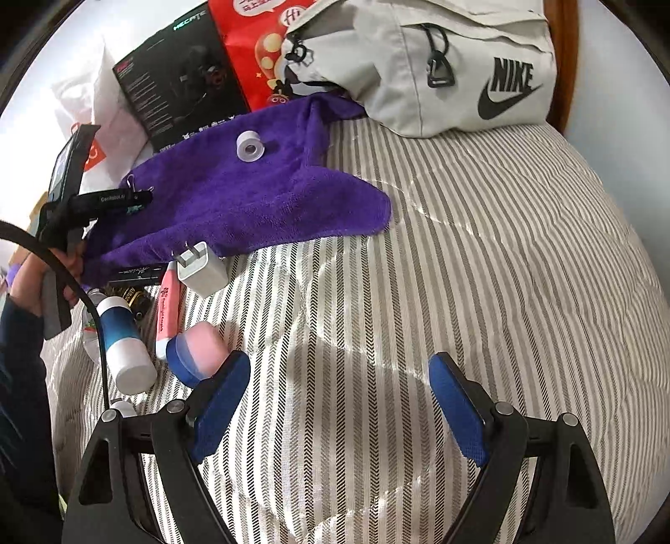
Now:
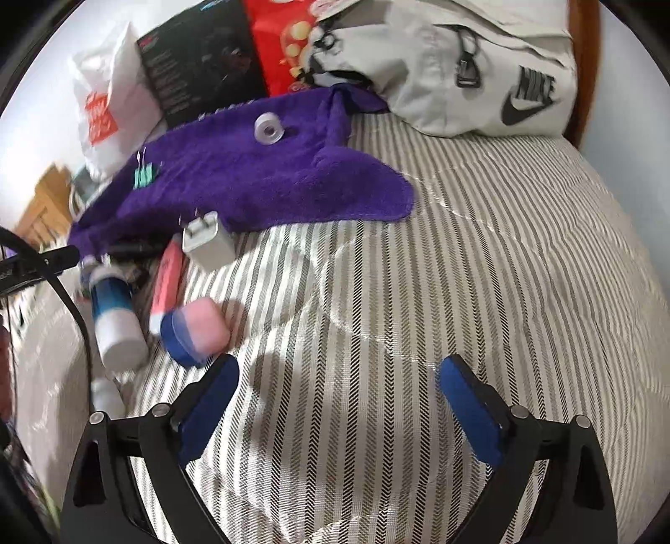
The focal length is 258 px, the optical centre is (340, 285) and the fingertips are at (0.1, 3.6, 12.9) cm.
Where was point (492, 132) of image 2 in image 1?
[471, 127]
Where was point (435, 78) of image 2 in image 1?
[406, 81]
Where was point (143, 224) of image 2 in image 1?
[139, 255]
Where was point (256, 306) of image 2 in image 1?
[250, 326]
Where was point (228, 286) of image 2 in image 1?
[223, 309]
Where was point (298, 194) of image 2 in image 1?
[279, 218]
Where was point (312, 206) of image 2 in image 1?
[294, 227]
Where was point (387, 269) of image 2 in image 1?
[367, 283]
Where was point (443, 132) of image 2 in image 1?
[420, 133]
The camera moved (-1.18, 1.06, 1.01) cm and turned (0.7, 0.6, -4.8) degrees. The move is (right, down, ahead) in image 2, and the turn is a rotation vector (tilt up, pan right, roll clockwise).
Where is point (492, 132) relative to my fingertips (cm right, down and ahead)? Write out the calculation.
In image 1: (471, 127)
Lens distortion: too large to triangulate
Depth ≈ 19.8 cm
Right of the camera ≈ 15.7 cm
Down from the camera ≈ -15.9 cm
Offset = (right, down, depth) − fingertips = (15.7, -15.9, 19.8) − (0.1, 3.6, 12.9) = (15.6, -19.5, 6.9) cm
If I closed now, would that point be between the fingertips? no
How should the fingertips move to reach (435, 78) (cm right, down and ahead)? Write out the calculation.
In image 1: (406, 81)
Lens distortion: too large to triangulate
Depth ≈ 16.2 cm
Right of the camera ≈ 8.4 cm
Down from the camera ≈ -18.3 cm
Offset = (right, down, depth) − fingertips = (8.4, -18.3, 16.2) − (0.1, 3.6, 12.9) = (8.3, -21.9, 3.3) cm
If I closed now, would that point be between the fingertips? no
